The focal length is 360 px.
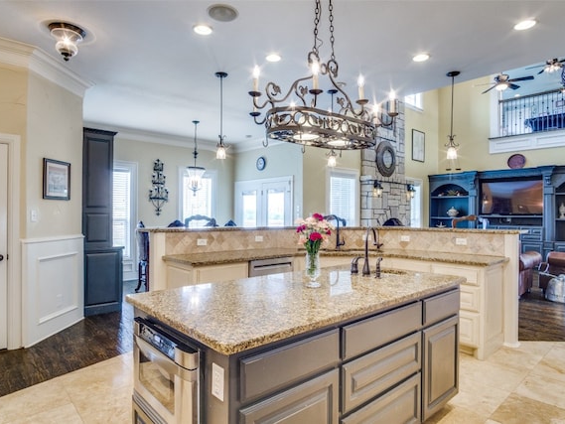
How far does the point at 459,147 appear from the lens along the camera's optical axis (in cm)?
1004

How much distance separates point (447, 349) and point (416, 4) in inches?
98.3

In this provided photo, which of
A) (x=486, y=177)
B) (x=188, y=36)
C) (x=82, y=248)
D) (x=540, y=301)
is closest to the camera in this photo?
(x=188, y=36)

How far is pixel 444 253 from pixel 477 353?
1.05m

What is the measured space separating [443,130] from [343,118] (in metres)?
9.40

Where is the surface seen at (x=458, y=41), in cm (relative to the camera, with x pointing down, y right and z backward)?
(-157, 162, -327)

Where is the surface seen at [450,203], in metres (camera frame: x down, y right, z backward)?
(-0.25, 4.73, -10.03)

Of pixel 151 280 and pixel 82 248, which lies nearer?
pixel 151 280

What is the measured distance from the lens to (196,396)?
53.7 inches

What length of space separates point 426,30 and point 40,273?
439 cm

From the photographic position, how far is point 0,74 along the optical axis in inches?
135

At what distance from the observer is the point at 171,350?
1.44 meters

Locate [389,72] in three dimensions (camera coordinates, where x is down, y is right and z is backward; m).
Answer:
(-1.57, 1.21, -4.03)

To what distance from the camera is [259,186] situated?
7909 mm

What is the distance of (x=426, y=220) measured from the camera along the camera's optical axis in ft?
33.1

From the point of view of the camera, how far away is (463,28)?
120 inches

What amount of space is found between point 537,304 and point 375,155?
13.4 feet

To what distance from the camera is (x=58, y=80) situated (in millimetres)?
3981

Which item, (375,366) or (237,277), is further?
(237,277)

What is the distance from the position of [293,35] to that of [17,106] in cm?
273

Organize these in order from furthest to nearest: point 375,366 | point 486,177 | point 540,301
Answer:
point 486,177 > point 540,301 > point 375,366

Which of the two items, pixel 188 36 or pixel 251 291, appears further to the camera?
pixel 188 36

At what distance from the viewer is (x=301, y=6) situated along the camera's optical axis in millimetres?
2721
